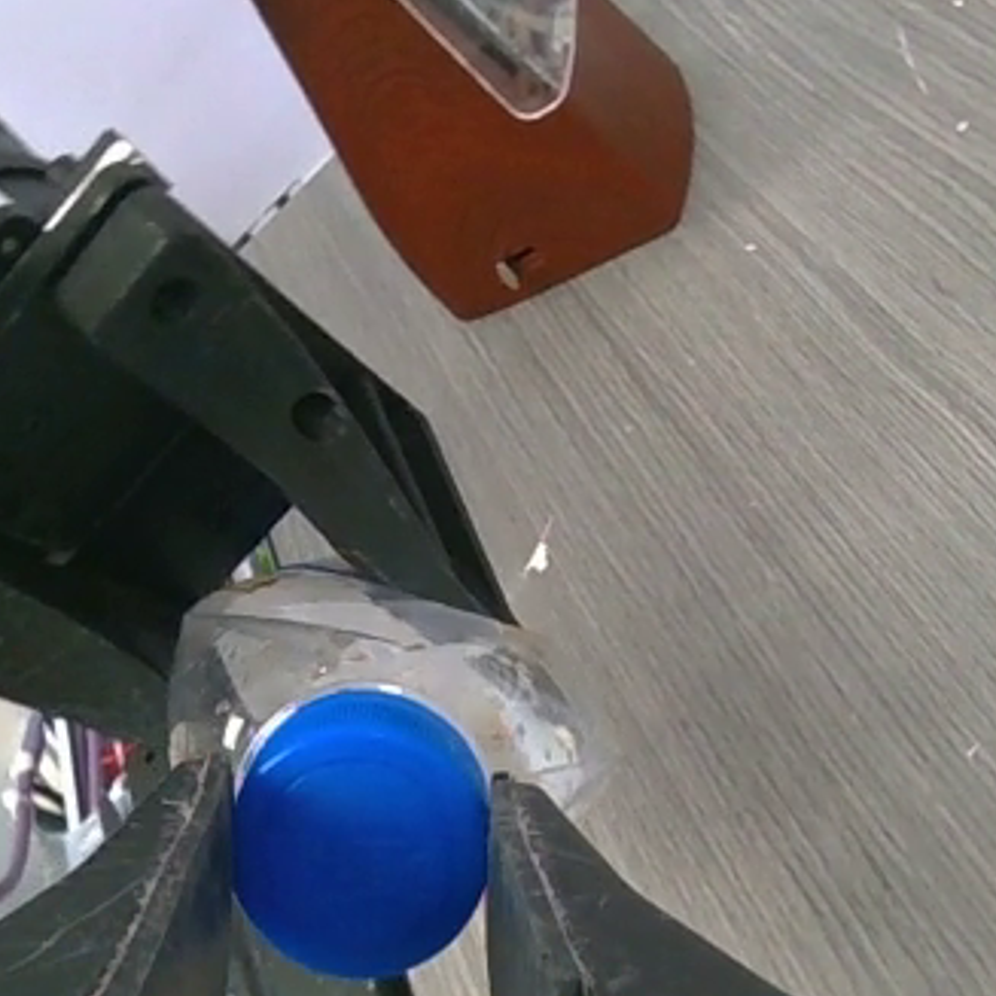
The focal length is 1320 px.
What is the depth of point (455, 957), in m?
0.402
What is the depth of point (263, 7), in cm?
42.5
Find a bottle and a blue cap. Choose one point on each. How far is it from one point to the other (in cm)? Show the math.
Bottle: pixel (382, 699), depth ≈ 15.1 cm
Blue cap: pixel (363, 781), depth ≈ 14.2 cm
Difference across the image ≈ 0.9 cm
Depth difference = 15.1 - 14.2 = 0.9 cm
Straight-line distance = √(difference across the image² + depth difference²) = √(0.9² + 0.9²) = 1.3 cm
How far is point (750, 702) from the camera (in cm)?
36.9
